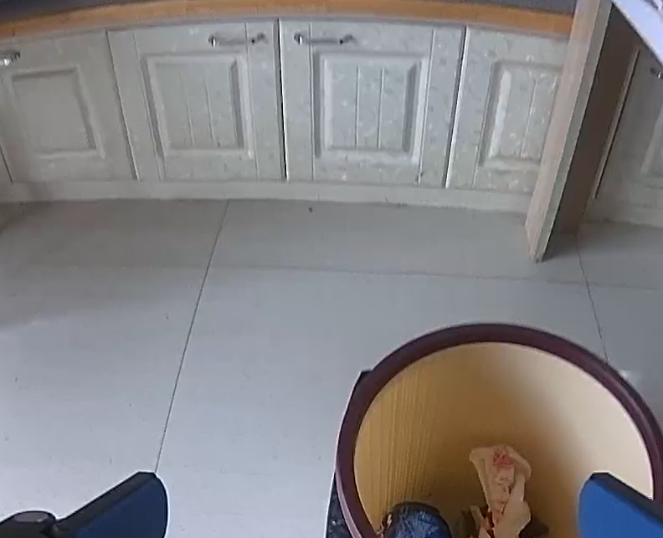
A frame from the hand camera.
Query: What's the camera depth reading for the spot at pixel (x=56, y=441)?
A) 0.24 m B) 0.98 m C) 0.48 m
Result: B)
Query: What's the camera depth reading for the spot at pixel (x=569, y=224)?
A) 4.67 m B) 2.46 m C) 1.30 m
Result: C)
Query: What's the camera depth reading for the spot at pixel (x=83, y=83)?
A) 1.21 m B) 1.94 m
Result: A)
Query: What's the camera depth reading for the spot at pixel (x=172, y=309)?
A) 1.19 m B) 2.14 m
Result: A)
Query: What's the camera depth reading for the spot at pixel (x=446, y=402)?
A) 0.98 m B) 1.84 m C) 0.28 m D) 0.53 m
Result: D)
